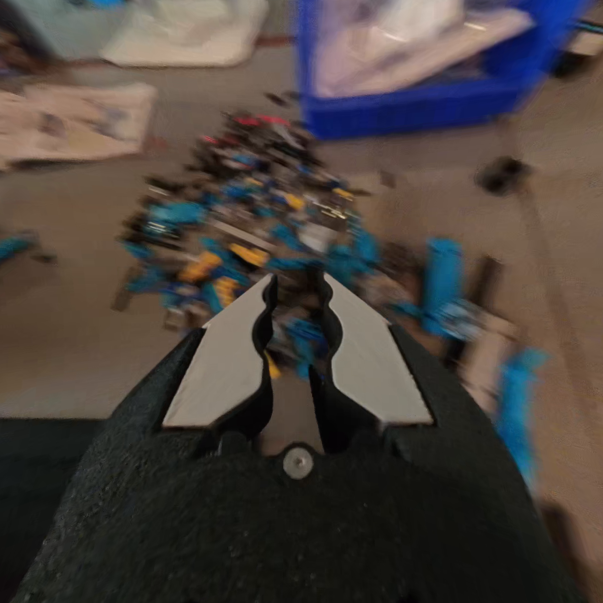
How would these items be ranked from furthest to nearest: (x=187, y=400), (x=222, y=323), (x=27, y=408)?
(x=27, y=408)
(x=222, y=323)
(x=187, y=400)

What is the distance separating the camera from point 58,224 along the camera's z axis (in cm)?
29.2

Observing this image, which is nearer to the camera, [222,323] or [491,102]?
[222,323]

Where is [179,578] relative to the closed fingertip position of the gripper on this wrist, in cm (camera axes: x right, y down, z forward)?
(-1.8, 5.7, -11.4)

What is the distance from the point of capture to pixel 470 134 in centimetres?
27.5

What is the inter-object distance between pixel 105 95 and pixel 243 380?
497mm

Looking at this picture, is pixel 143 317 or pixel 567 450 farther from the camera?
pixel 143 317

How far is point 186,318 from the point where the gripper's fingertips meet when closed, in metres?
0.136

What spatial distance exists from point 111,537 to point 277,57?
493 millimetres

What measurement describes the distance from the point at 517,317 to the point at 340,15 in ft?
1.099

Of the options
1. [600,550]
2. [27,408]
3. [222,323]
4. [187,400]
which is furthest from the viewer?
[27,408]

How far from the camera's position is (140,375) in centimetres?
22.5

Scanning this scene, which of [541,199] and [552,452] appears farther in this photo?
[541,199]

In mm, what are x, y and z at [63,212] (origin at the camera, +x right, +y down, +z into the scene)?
(-280, -105, 297)

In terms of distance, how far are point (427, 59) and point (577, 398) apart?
1.017 feet

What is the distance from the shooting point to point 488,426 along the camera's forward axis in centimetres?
6.2

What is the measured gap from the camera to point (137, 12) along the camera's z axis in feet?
1.381

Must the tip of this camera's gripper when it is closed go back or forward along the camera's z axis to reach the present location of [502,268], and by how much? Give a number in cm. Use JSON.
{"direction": "forward", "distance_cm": 7.2}

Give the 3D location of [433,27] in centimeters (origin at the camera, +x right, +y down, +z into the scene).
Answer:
(10.5, -21.8, 20.1)

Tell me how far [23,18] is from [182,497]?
0.696m

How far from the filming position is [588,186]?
242 millimetres

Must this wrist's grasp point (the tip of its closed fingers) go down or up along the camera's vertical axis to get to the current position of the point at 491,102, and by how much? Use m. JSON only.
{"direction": "up", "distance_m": 0.173}

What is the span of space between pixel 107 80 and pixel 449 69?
465 millimetres

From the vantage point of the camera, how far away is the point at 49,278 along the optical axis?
0.268 meters

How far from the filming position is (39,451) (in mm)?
193

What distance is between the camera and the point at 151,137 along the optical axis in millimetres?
326

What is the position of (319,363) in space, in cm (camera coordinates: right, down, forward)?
(1.5, 5.2, 21.1)
